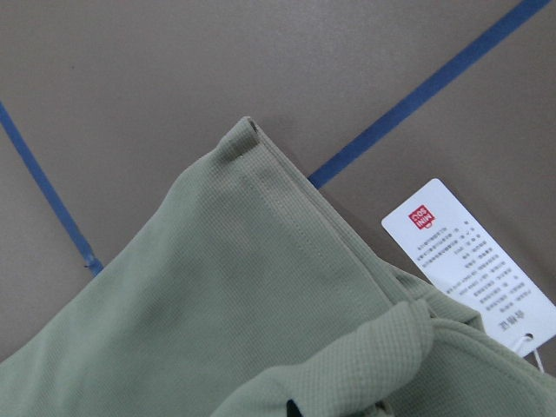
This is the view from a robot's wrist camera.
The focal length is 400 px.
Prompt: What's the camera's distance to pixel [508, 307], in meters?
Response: 0.21 meters

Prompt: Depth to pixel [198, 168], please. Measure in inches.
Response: 10 inches

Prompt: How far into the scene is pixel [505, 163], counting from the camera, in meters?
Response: 0.22 meters

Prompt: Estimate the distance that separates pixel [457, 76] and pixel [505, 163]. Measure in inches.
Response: 2 inches

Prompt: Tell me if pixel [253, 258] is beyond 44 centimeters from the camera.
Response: no

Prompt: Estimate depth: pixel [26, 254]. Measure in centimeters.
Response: 30 centimeters

